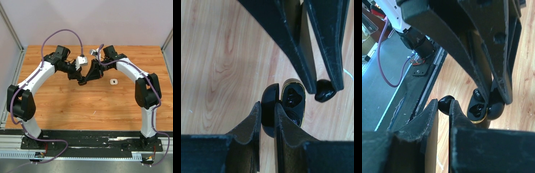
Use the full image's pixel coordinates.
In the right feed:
Of the spot at pixel (370, 111) and the case at (476, 111), the camera is closer to the case at (476, 111).
The camera sees the spot at pixel (439, 62) at a depth of 52 centimetres.
From where the picture was taken, the spot at pixel (401, 74) is about 58 centimetres away.
The spot at pixel (437, 100) has a depth from the camera of 14 centimetres.
Of the spot at pixel (431, 113) and the spot at pixel (501, 97), the shallower in depth is the spot at pixel (431, 113).
In camera coordinates, the spot at pixel (534, 66) has a depth of 34 centimetres.
